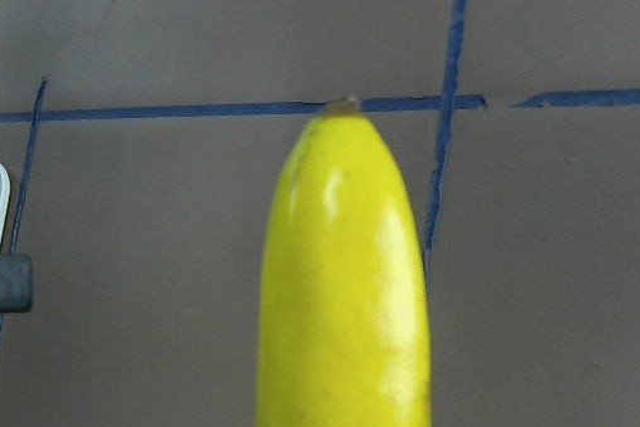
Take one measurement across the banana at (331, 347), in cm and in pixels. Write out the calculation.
True size ≈ 3.5 cm
Edges: (259, 347), (428, 347)
Apparent size = 428 - 259 = 169 px
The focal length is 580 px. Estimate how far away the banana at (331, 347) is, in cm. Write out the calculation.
Depth = focal length × true size / apparent size = 580 × 3.5 / 169 = 12.0 cm
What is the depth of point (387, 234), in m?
0.117
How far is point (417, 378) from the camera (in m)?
0.116
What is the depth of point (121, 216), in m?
0.514
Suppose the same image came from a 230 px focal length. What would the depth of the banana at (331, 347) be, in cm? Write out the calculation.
Depth = focal length × true size / apparent size = 230 × 3.5 / 169 = 4.8 cm
